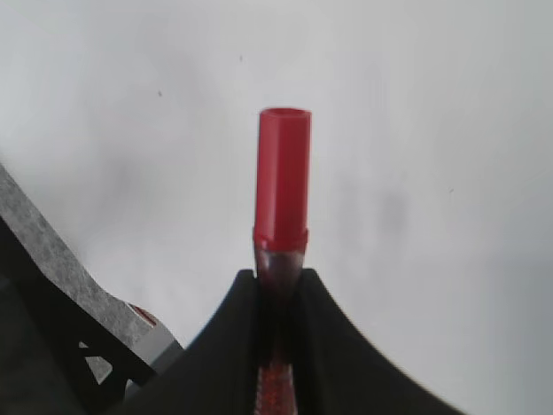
Is the red glue pen at 284,172 at less than 0.18 m from the camera? Write 1 for yes and 0 for no.
=> 1
Which is further off, pixel 160,187 or pixel 335,317? Answer in a sentence.
=> Pixel 160,187 is the farther one.
Estimate the distance from the camera to pixel 401,43. Answer in a sentence.
=> The camera is 0.207 m from pixel 401,43.
i need the depth for pixel 509,262
Tell me briefly.
=> 0.204 m.
Which is closer: pixel 297,357, pixel 477,57? Tell me briefly.
=> Pixel 297,357, by the look of it.
What distance separates pixel 413,67 from the camera? Tell me briefly.
=> Estimated at 0.207 m.
Straight-line distance, pixel 413,67 to the red glue pen at 284,172? Answer in a sentence.
=> That's roughly 0.143 m.
